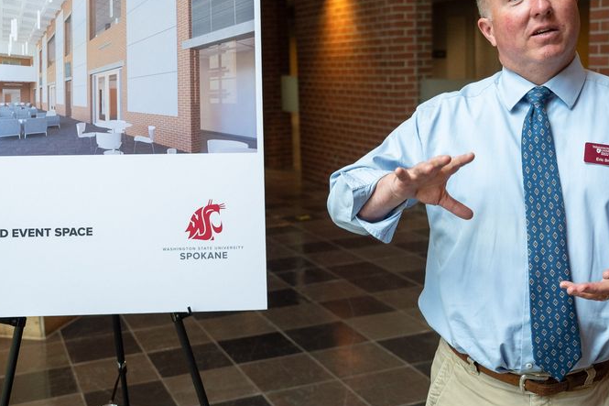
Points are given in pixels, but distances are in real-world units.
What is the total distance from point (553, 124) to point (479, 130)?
145 millimetres

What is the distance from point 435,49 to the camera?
744 cm

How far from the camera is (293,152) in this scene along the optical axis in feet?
37.2

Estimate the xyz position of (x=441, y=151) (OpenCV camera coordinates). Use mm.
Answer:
(290, -109, 1621)

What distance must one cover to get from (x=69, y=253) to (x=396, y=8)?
20.1 ft

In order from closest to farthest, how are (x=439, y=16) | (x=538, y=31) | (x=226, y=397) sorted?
(x=538, y=31)
(x=226, y=397)
(x=439, y=16)

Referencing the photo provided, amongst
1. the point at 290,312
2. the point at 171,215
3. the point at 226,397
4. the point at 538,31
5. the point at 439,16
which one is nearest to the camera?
the point at 538,31

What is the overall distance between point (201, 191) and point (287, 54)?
30.9 feet

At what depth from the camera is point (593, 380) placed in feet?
5.10

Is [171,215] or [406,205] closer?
[406,205]

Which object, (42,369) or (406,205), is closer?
(406,205)

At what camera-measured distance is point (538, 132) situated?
1531 mm

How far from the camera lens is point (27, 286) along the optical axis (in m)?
2.02

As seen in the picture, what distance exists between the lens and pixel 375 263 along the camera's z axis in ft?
19.2

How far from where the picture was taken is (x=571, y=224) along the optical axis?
1.52 m

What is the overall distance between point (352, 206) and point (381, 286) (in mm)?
3802

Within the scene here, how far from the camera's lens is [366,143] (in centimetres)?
824

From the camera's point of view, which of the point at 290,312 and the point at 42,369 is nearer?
the point at 42,369

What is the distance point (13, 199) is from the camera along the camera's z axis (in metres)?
1.98

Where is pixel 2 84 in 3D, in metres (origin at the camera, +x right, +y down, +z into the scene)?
(-0.83, -0.33, 2.06)

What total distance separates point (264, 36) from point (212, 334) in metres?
7.04

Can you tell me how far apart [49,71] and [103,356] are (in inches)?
92.8

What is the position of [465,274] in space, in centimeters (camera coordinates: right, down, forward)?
(33, 15, 159)
